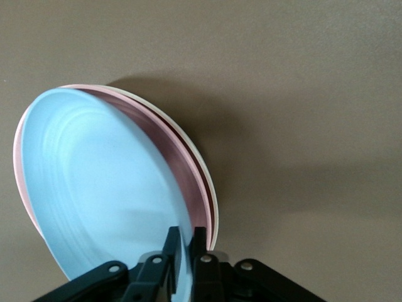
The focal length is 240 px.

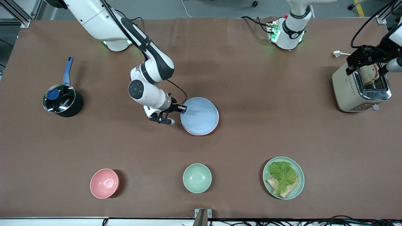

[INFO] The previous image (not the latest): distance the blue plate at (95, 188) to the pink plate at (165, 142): 3.3 inches
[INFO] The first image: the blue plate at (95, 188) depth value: 8.1 inches
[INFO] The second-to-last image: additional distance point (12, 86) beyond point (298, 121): 3.1 inches
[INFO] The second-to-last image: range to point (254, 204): 7.9 inches
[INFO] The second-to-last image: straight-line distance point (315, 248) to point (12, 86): 12.9 inches
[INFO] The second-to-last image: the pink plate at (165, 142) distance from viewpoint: 6.6 inches
